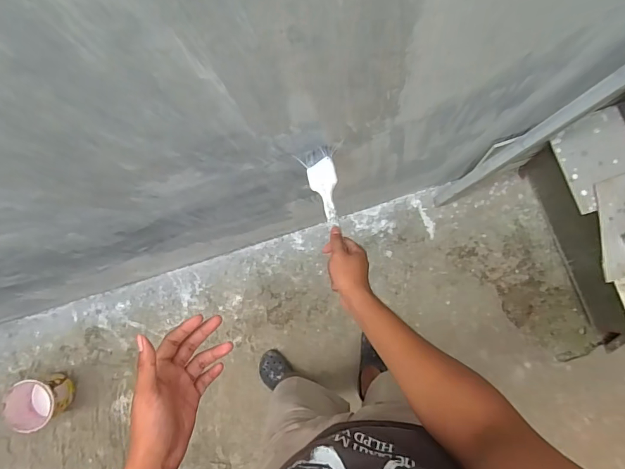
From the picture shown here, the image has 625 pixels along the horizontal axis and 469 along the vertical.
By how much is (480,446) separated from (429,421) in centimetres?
7.0

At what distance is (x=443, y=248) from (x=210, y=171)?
93.9 centimetres

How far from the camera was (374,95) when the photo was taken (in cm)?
65.7

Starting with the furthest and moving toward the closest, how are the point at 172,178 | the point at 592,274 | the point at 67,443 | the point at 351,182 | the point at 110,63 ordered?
the point at 67,443 → the point at 592,274 → the point at 351,182 → the point at 172,178 → the point at 110,63

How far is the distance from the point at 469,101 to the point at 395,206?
668 millimetres

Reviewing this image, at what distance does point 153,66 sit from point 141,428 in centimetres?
37.9

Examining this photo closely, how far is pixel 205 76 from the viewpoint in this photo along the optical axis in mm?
485

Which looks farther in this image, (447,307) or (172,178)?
(447,307)

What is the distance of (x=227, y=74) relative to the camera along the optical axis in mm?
492

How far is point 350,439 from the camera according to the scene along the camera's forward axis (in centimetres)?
43.5

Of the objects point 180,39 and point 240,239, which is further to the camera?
point 240,239

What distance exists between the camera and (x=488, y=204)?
137.3cm

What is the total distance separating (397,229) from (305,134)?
79.6cm

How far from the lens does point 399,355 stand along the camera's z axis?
1.707 feet

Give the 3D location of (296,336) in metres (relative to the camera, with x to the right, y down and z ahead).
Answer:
(-0.056, 0.362, 1.443)

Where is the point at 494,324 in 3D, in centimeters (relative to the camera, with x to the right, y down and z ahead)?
(62.4, 31.0, 138.9)

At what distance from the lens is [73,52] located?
1.274 ft

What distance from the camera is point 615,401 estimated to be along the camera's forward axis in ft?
4.291

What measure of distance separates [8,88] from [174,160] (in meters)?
0.267

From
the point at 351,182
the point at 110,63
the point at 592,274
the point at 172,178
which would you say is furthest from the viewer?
the point at 592,274

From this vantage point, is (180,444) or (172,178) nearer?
(180,444)

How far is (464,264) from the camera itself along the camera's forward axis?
1391 mm

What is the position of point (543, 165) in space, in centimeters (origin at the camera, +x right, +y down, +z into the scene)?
(73.8, -21.9, 129.2)
